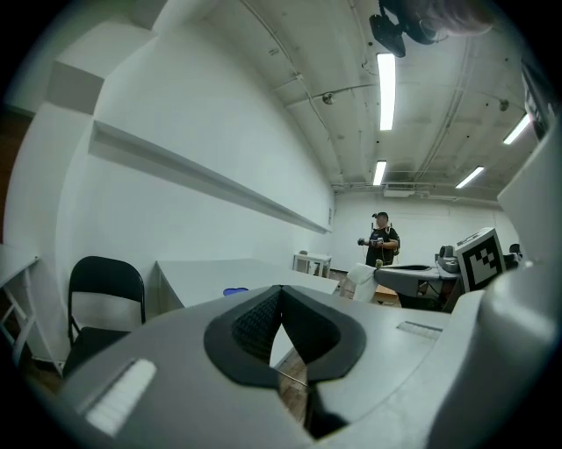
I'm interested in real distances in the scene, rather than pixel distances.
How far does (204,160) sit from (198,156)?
5.2 centimetres

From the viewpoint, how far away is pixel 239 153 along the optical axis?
3.566ft

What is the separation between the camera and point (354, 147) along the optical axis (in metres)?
2.572

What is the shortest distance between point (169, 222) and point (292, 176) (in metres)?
1.656

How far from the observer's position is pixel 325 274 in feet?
9.930

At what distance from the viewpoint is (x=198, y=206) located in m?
0.953

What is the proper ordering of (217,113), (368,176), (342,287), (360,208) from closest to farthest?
(217,113) → (342,287) → (368,176) → (360,208)

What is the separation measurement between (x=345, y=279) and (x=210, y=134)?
4155mm

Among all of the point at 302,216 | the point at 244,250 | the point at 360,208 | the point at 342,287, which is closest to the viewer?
the point at 244,250

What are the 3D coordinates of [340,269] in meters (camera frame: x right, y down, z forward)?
(2.029, 1.638, 4.090)

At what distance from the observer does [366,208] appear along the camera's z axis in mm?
4114

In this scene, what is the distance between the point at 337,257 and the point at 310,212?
256.7 cm

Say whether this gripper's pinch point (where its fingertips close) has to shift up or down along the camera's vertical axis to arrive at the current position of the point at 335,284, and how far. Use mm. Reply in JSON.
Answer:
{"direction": "down", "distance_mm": 404}

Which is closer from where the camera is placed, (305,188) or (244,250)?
(244,250)

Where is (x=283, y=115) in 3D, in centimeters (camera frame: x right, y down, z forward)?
(4.7, -156.1, 164.1)

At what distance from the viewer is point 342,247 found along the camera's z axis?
421.8 centimetres

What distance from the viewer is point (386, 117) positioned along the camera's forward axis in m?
1.219

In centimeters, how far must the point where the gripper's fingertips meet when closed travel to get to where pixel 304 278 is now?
96.0

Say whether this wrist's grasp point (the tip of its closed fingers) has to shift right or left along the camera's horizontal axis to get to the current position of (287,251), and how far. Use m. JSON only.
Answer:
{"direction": "right", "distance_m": 0.118}

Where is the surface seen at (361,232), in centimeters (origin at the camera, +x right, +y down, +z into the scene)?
(272.9, 39.1, 403.1)

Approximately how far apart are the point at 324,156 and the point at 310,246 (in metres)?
2.179

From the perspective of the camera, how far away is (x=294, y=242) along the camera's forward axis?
2363 millimetres

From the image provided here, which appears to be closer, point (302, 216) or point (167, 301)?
point (167, 301)

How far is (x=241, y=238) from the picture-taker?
1.343 m

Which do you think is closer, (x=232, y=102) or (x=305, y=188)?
(x=232, y=102)

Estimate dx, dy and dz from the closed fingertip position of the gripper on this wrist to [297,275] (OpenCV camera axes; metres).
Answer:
(0.130, 0.386, 0.901)

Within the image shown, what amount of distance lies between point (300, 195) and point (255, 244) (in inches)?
45.46
